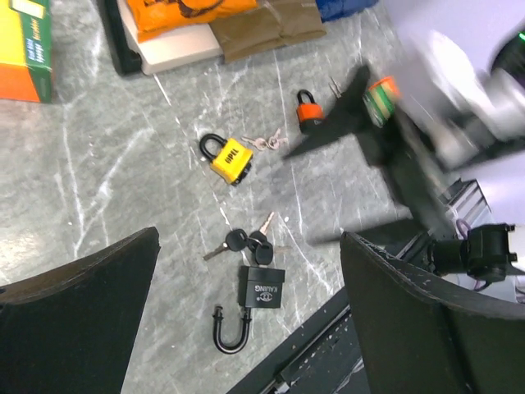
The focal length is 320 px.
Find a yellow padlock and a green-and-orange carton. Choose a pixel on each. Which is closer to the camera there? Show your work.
Yellow padlock: at (232, 163), depth ≈ 39.4 cm
Green-and-orange carton: at (26, 80), depth ≈ 27.9 cm
Depths: 27.9 < 39.4
Closer to the camera: green-and-orange carton
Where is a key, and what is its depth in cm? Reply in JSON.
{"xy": [235, 241], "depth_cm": 39.8}
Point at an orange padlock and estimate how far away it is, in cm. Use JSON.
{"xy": [310, 115], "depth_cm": 49.3}
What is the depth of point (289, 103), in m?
0.502
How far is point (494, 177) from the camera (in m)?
0.746
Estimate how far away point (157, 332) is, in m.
0.335
